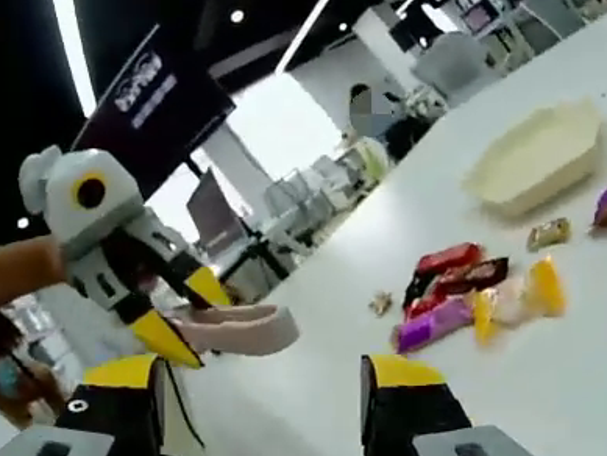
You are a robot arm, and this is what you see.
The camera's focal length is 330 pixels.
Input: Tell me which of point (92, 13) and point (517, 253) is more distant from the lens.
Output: point (92, 13)
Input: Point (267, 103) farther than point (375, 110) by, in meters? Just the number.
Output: 2.65
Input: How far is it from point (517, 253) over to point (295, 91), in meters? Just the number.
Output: 5.80
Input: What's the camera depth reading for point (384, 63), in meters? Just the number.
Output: 5.63
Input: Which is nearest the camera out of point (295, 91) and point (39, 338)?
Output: point (39, 338)
